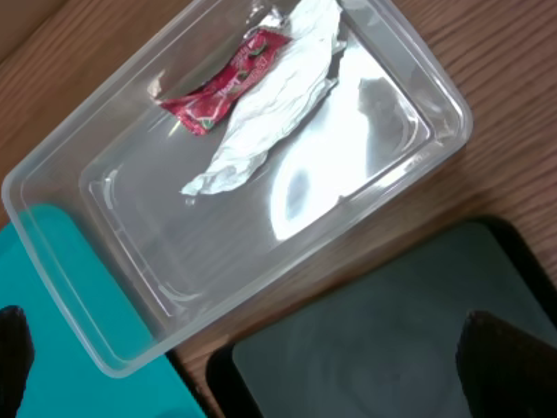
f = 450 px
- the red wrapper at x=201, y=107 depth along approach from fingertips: 30.6 cm
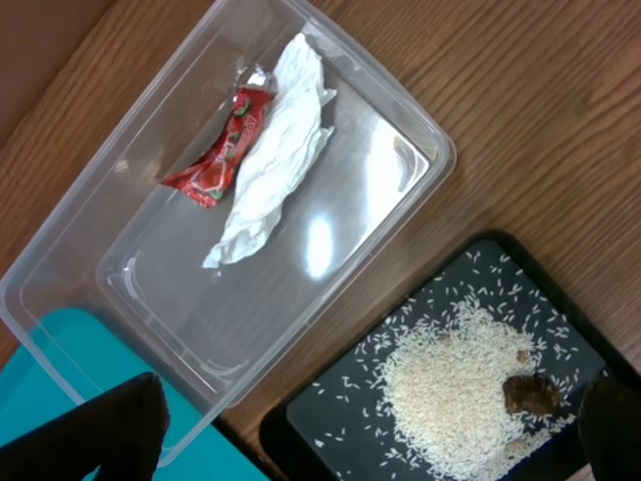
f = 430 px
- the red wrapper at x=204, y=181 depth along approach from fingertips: 28.8 cm
